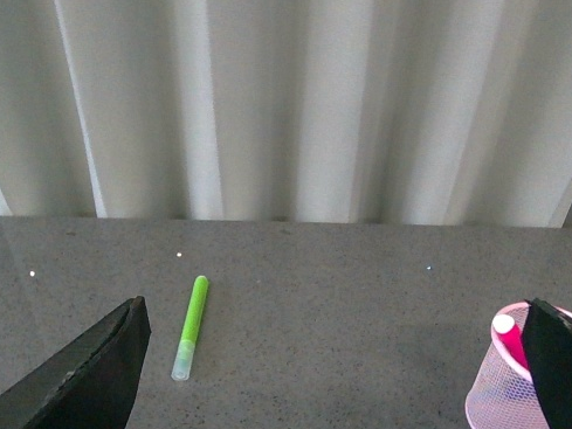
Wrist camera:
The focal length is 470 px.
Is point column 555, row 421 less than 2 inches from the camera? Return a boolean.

false

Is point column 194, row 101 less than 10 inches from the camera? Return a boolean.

false

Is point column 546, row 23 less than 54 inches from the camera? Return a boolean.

true

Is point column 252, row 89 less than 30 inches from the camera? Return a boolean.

true

